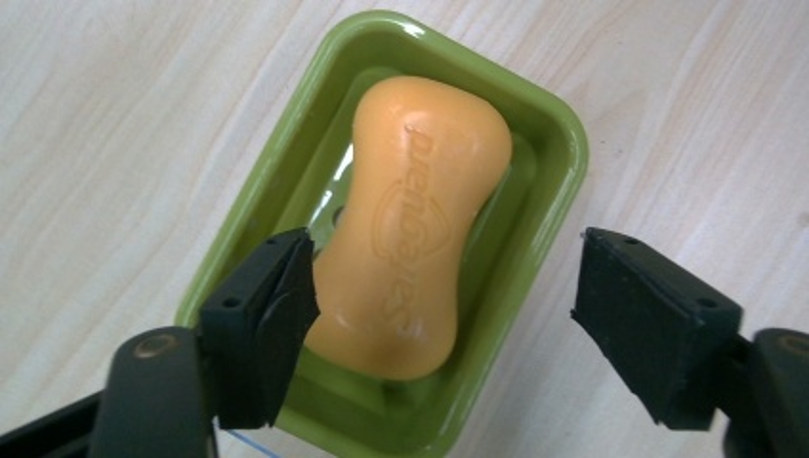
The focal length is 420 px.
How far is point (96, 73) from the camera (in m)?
0.150
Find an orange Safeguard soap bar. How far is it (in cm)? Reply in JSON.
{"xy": [430, 130], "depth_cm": 12.1}
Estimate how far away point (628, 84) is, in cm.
16.7
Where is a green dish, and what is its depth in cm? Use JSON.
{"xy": [361, 415], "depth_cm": 13.9}
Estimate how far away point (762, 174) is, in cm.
17.0
